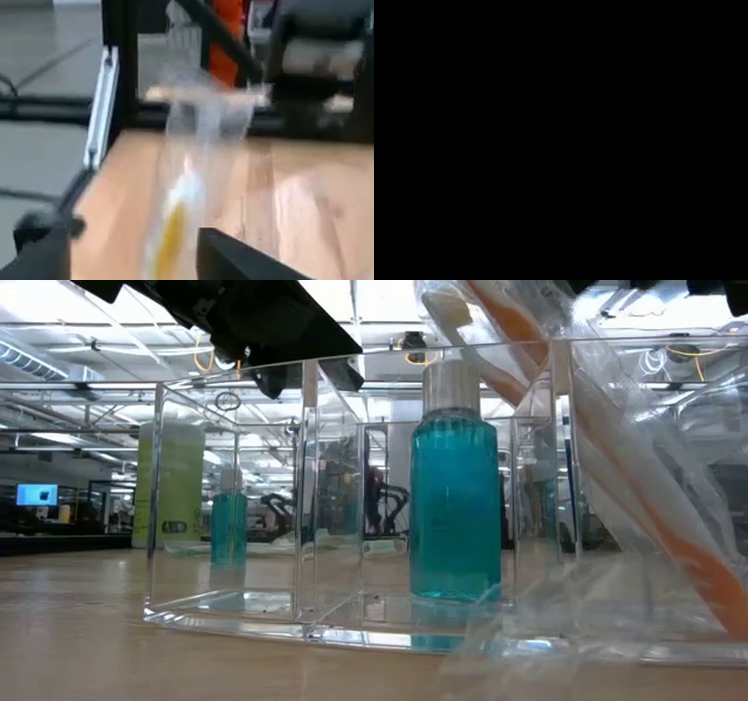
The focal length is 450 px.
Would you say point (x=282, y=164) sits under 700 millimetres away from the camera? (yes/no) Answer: Yes.
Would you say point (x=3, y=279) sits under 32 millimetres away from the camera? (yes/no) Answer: No.
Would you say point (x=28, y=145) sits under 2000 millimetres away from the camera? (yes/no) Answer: No.
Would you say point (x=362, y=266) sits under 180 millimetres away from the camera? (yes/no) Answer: No.
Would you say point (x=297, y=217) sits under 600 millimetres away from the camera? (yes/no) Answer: Yes.
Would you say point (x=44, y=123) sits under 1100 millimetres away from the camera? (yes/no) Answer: Yes.
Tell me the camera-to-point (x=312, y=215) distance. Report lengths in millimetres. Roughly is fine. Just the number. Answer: 423
